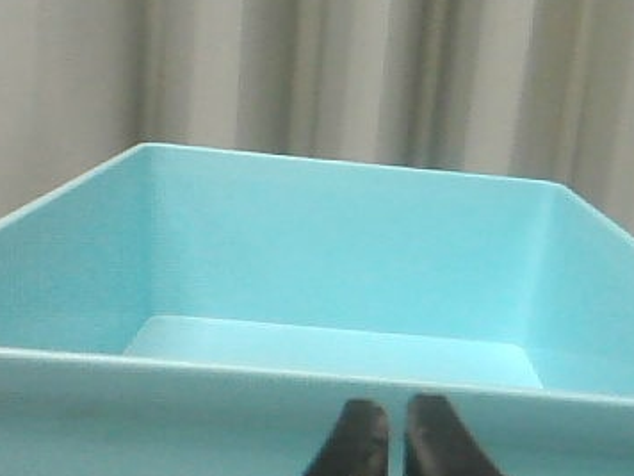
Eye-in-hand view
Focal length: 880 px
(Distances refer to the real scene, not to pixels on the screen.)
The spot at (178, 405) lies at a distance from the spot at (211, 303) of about 318 mm.
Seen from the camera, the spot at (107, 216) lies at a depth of 417 mm.
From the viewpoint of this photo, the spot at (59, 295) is 354 mm away.
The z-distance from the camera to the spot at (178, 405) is 196 mm.
